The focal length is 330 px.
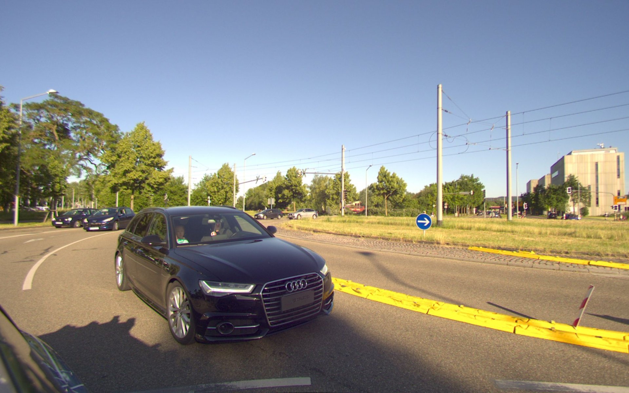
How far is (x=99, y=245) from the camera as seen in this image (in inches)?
557

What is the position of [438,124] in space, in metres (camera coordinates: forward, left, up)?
(20.15, -7.92, 4.24)

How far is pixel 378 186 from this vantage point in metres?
66.6

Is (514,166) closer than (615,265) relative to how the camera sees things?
No

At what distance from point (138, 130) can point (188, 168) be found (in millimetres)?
8304

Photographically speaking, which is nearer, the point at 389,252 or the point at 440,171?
the point at 389,252

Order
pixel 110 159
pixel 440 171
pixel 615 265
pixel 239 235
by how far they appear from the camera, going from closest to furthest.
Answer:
pixel 239 235 → pixel 615 265 → pixel 440 171 → pixel 110 159

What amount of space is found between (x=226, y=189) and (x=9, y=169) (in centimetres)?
3966

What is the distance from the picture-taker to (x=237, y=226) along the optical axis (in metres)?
5.68

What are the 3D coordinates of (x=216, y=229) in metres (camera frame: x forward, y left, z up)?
(6.31, 1.81, -0.64)

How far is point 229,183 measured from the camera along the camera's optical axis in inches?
2427

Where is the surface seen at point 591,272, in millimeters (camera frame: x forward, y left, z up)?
(6982, -6026, -1611)

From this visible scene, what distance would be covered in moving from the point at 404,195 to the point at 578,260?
61049 mm

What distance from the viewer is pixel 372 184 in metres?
67.9

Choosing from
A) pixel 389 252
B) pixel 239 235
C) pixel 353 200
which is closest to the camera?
pixel 239 235

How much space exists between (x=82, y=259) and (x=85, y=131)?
42930mm

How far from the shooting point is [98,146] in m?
41.4

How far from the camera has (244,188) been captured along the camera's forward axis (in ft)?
178

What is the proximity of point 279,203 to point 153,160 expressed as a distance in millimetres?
26711

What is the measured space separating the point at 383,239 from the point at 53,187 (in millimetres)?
30630

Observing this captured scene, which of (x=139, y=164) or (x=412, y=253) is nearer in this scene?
(x=412, y=253)

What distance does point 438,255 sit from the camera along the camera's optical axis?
365 inches

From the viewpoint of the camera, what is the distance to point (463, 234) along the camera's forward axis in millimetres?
15452
